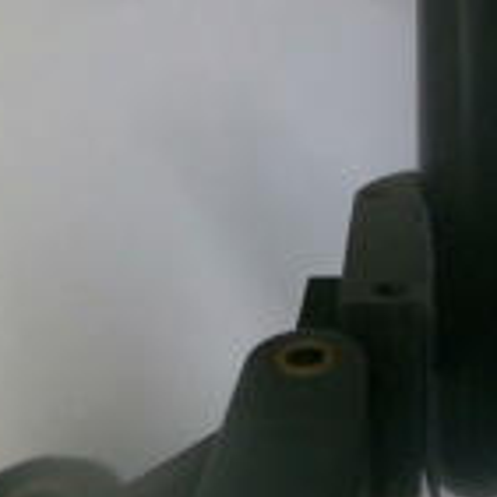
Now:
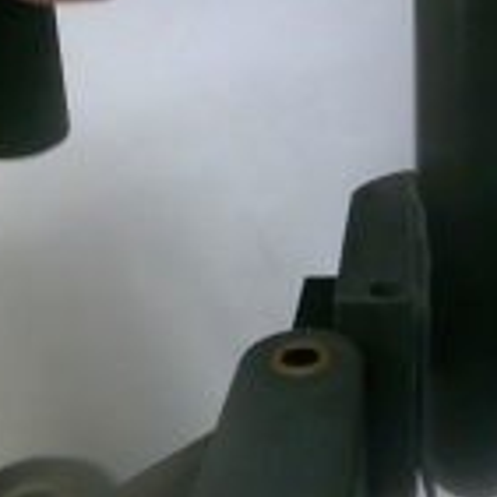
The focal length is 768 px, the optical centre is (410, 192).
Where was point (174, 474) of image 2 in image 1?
on the gripper
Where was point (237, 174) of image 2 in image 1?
out of view
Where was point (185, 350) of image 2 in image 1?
out of view
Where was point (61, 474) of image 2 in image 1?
on the gripper
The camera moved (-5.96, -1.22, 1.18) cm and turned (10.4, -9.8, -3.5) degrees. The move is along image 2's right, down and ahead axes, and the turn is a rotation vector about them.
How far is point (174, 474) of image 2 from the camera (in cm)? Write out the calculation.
In image 1: it moves with the camera, so can't triangulate
Estimated depth ≈ 6.6 cm
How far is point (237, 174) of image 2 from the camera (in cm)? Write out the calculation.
In image 1: out of view, so can't triangulate
Estimated depth ≈ 30.5 cm
